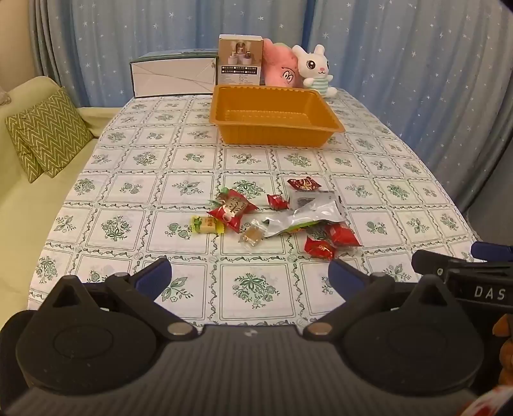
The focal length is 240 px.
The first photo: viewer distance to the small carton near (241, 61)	24.8 inches
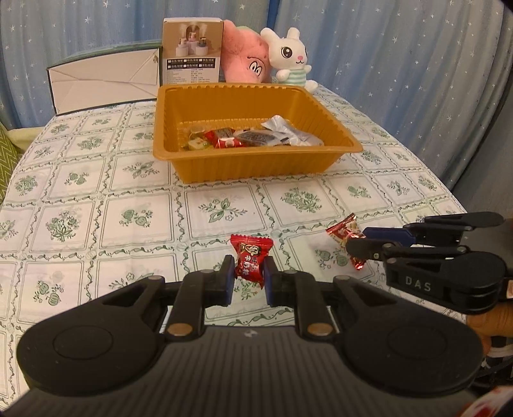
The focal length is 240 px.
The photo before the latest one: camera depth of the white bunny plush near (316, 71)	25.1 inches
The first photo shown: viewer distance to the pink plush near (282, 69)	26.1 inches
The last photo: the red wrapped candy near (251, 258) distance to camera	6.0 inches
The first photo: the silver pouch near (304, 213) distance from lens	12.7 inches
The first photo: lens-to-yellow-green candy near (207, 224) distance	12.5 inches
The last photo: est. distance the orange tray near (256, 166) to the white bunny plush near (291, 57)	14.2 inches
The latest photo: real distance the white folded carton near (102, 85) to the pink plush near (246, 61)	13.0 inches
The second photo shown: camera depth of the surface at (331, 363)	1.8 inches
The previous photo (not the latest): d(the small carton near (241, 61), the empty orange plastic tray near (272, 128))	13.7 inches
